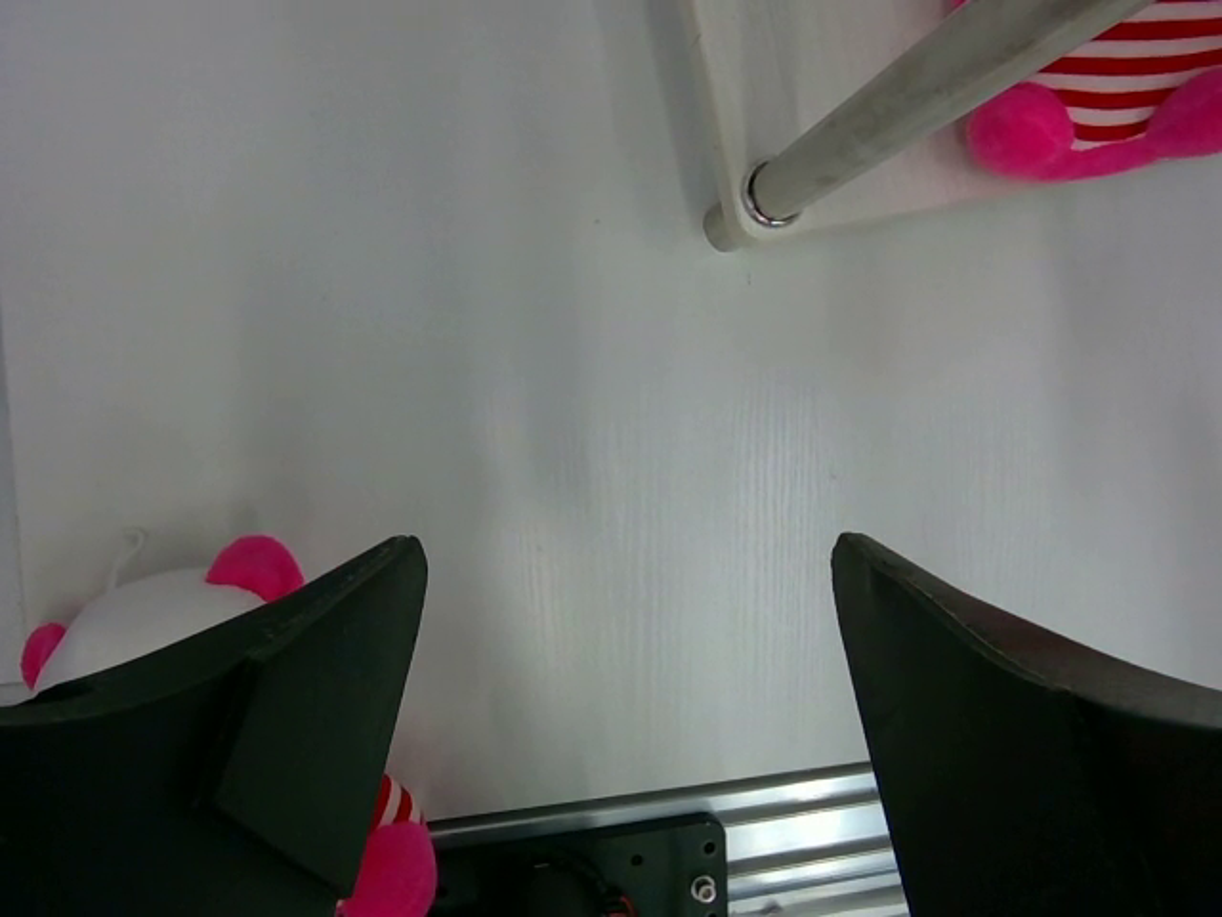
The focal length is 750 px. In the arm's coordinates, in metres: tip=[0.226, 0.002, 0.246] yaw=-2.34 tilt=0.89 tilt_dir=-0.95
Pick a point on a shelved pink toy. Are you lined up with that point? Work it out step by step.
Shelved pink toy: pixel (1089, 115)
Going straight down, the gripper lands at: (531, 496)
Offset right in the image ≈ 0.222 m
Offset up in the image ≈ 0.160 m
Image right, in the arm's axes = (cos(yaw), sin(yaw)) = (cos(-2.34), sin(-2.34)) = (-0.696, -0.718)
Image up, in the arm's axes = (-sin(yaw), cos(yaw)) = (0.718, -0.696)
Move = offset right × image right + offset up × image up = 0.222 × (-0.696, -0.718) + 0.160 × (0.718, -0.696) = (-0.040, -0.271) m
New position = tip + move = (0.226, 0.002) + (-0.040, -0.271) = (0.186, -0.269) m
Distance to move = √((-0.040)² + (-0.271)²) = 0.274 m
Lined up (within 0.02 m)? 0.274 ≥ 0.02, so no
